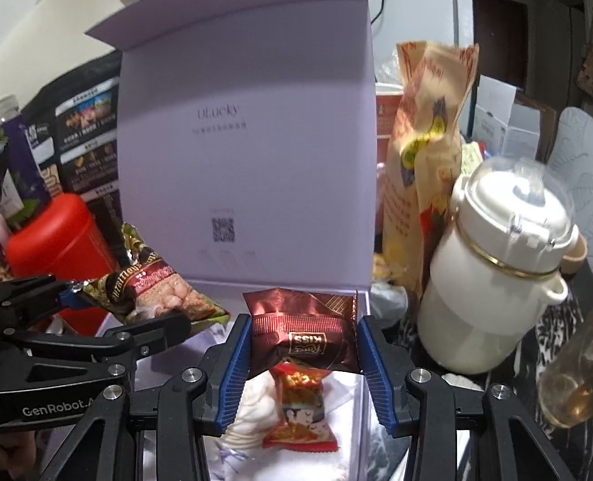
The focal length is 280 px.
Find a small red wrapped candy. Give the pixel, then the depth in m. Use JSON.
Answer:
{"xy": [301, 409], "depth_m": 0.148}

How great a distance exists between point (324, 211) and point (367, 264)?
49 mm

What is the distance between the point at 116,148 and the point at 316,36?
20.1cm

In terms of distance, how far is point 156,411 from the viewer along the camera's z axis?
0.206 ft

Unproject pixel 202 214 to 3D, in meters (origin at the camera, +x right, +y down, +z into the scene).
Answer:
(-0.073, -0.020, 0.208)

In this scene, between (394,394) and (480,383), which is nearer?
(394,394)

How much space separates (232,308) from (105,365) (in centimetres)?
15.4

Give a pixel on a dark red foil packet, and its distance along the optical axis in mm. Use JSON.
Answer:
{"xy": [304, 328], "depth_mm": 112}

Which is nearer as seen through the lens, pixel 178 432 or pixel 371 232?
pixel 178 432

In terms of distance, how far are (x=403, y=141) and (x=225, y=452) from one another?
259 millimetres

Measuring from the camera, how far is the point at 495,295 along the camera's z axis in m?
0.13

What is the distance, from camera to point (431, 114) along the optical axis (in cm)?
14.6

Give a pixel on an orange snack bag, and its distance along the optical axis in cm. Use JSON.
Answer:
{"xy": [430, 156], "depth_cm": 14.9}

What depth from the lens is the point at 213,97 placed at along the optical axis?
0.18 m

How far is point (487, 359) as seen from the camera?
15.9 cm

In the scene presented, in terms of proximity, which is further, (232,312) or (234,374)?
(232,312)

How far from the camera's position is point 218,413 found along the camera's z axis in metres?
0.07

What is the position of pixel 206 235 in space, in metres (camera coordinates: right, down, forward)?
(-0.071, -0.004, 0.212)

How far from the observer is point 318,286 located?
0.21 meters

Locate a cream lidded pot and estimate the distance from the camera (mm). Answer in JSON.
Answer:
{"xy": [493, 278], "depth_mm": 126}

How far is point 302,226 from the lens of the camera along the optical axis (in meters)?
0.20
